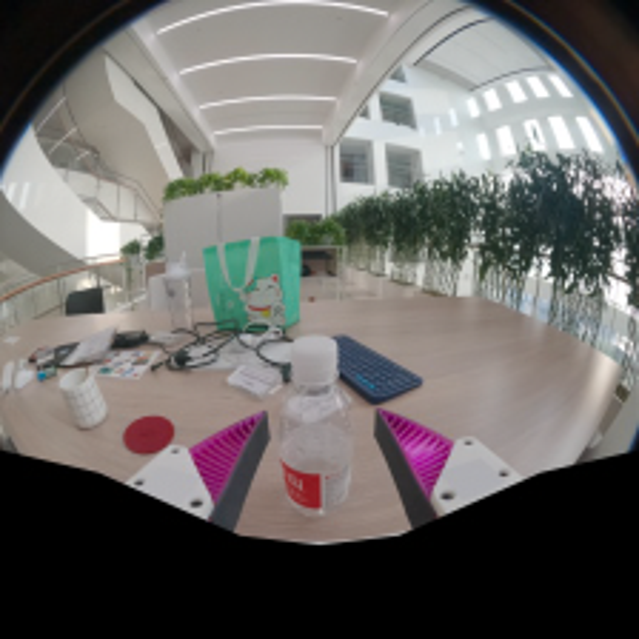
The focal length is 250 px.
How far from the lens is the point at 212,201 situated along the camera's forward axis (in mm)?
2576

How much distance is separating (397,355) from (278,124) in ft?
25.145

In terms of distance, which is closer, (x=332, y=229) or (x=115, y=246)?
(x=332, y=229)

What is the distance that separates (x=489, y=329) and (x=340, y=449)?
0.777 metres

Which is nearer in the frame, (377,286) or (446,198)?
(446,198)

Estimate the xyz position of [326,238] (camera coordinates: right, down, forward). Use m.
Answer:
(0.068, -0.977, 2.946)

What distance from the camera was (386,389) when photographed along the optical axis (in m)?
0.384

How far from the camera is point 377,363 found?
46.8 centimetres

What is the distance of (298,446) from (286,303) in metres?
0.532

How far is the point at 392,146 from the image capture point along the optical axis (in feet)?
17.338

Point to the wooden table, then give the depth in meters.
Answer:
[486, 358], 0.496 meters

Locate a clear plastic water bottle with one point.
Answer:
(315, 443)

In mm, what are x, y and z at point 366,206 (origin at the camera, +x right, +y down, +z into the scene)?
(812, -1989, 4099)

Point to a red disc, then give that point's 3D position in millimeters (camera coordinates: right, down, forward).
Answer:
(149, 435), at (-244, 167, 261)

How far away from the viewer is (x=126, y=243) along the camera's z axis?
252.5 centimetres

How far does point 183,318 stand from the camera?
0.633 meters

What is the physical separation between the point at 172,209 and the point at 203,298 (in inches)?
90.96

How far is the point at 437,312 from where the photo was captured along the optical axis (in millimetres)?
896

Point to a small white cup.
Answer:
(84,400)

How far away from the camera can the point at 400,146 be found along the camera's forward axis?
5236 mm

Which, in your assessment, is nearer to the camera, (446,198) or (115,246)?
(446,198)

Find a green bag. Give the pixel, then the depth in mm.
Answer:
(252, 278), 626 mm
